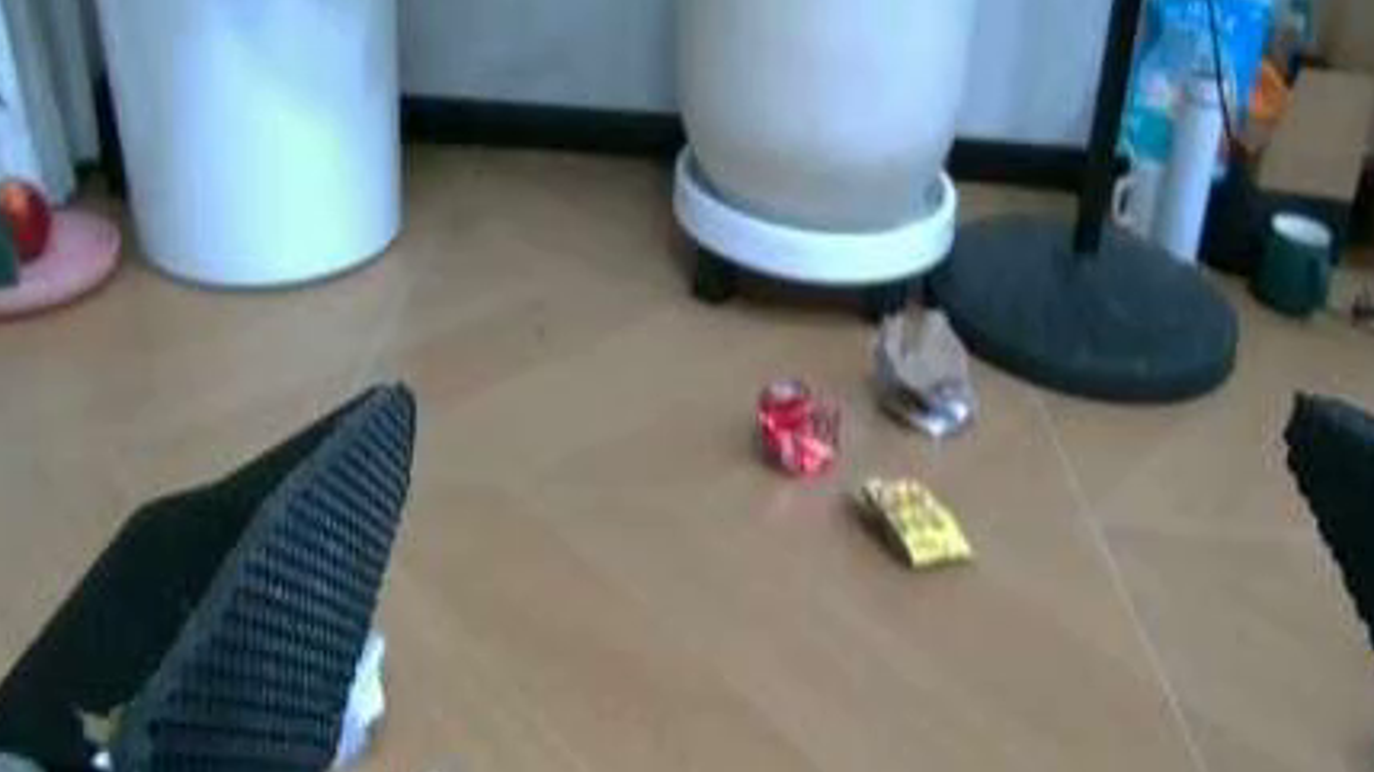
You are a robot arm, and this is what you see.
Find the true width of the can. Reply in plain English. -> Measured across, the can comes to 8.9 centimetres.
